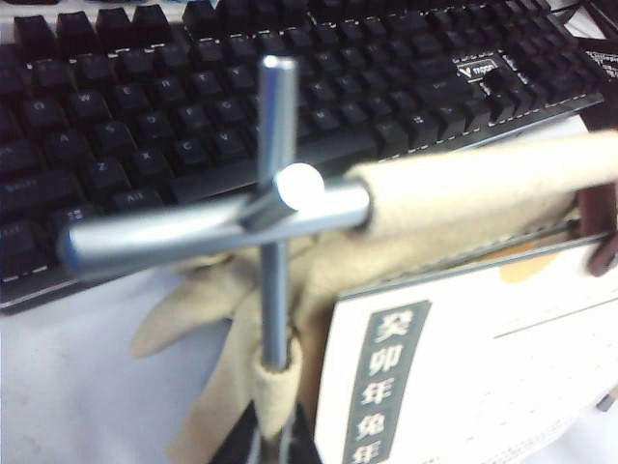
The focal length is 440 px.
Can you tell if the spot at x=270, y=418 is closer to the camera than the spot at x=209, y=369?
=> yes
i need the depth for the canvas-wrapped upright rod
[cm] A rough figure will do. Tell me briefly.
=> The canvas-wrapped upright rod lies at roughly 8cm from the camera.
